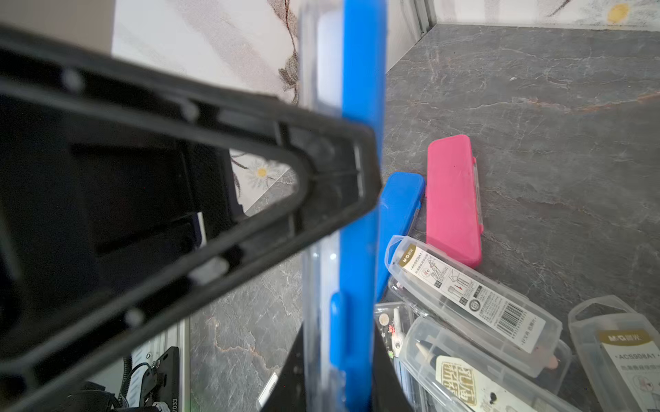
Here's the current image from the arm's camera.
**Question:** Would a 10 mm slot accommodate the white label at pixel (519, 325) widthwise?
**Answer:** no

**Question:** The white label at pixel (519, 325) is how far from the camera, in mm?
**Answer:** 162 mm

